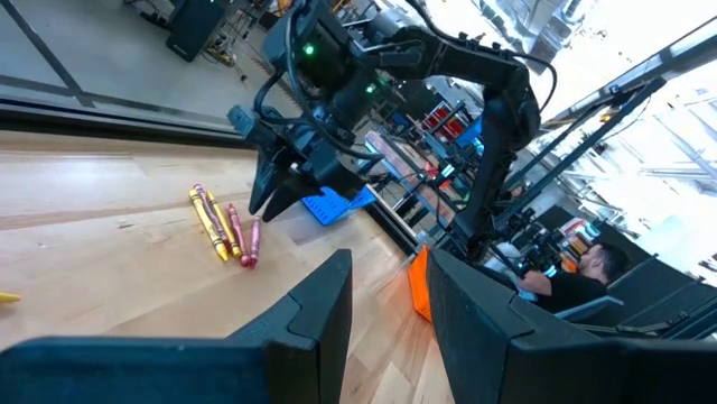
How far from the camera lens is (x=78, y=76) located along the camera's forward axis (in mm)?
1836

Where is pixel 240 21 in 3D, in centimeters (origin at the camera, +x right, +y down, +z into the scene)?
(-147.3, -223.5, 439.5)

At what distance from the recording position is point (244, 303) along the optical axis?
1.076ft

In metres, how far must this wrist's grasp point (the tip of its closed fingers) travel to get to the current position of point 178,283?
0.245

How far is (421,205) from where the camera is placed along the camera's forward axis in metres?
1.788

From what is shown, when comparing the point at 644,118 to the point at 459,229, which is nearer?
the point at 459,229

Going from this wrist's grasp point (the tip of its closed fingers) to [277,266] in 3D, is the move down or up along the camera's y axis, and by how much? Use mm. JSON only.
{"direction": "down", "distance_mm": 49}

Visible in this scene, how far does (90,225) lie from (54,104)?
124 millimetres

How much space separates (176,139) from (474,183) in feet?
1.589

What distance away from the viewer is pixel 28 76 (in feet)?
5.186

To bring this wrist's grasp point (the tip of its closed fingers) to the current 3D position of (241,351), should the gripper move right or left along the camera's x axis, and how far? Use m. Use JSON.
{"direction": "left", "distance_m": 0.021}

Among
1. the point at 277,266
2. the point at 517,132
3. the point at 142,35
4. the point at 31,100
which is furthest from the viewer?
the point at 142,35

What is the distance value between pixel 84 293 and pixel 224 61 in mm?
3954

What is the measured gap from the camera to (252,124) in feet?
1.130

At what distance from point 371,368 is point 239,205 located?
0.241 meters

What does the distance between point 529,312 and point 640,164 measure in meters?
4.863

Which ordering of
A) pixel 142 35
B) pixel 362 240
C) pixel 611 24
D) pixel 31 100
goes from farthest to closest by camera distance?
pixel 611 24, pixel 142 35, pixel 362 240, pixel 31 100

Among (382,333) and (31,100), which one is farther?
(382,333)

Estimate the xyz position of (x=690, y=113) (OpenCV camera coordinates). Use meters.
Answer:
(2.958, -0.819, 3.220)

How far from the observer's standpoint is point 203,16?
2.944 metres

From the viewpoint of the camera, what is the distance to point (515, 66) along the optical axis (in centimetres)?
48.0

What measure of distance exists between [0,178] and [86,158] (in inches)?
2.86

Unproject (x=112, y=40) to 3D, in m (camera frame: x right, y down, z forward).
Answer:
(-1.645, -1.087, 2.375)

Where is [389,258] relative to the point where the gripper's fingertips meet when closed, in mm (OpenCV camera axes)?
(42, 80, 566)

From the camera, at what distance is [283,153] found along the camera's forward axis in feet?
1.273

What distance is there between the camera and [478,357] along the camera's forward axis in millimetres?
71
